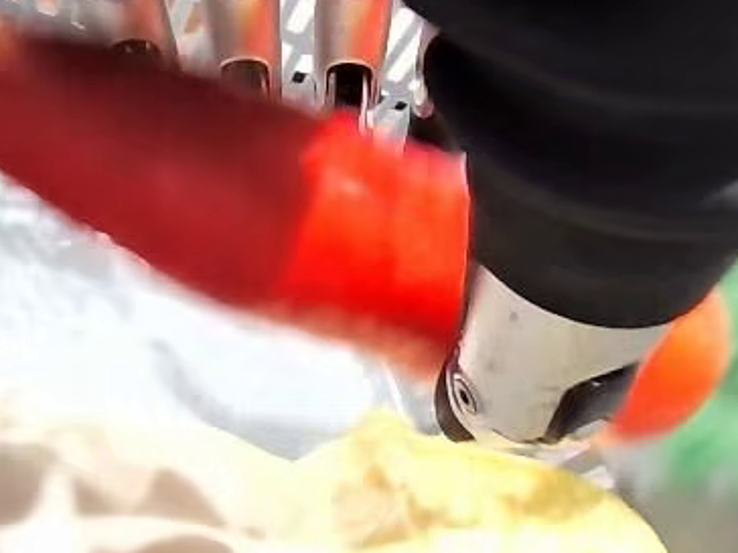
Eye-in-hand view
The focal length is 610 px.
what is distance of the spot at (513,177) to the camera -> 7 cm, roughly.
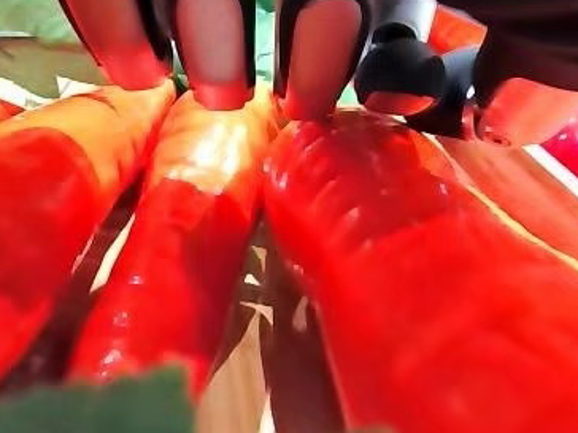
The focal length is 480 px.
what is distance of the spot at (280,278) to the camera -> 13 cm, roughly.
